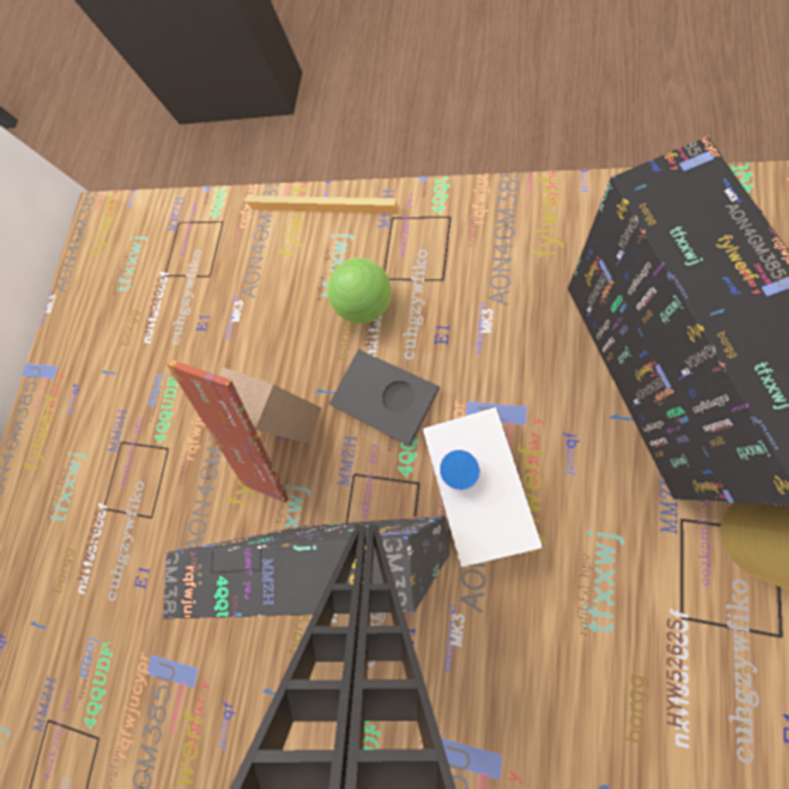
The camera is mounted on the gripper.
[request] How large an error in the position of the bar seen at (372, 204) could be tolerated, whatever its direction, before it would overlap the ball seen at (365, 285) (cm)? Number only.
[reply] 8.4
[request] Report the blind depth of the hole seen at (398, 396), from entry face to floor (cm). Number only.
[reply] 0.7
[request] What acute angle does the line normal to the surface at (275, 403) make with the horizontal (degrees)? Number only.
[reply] 0
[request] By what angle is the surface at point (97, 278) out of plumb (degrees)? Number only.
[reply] 90
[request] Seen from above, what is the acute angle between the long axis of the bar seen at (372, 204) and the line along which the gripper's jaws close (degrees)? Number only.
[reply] 12
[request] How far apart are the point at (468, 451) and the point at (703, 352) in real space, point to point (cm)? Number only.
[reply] 18.8
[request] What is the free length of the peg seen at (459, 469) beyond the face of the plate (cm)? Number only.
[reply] 1.6
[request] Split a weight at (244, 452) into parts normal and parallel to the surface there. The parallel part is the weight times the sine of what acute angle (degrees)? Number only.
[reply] 60
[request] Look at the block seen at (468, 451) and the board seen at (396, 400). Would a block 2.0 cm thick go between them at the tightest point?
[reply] No.
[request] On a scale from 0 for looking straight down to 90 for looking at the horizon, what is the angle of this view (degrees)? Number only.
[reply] 18
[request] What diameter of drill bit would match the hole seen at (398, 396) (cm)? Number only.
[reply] 3.4
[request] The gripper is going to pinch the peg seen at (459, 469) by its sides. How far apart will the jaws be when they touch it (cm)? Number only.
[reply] 3.4
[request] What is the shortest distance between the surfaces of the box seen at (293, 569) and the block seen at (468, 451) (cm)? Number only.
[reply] 0.5
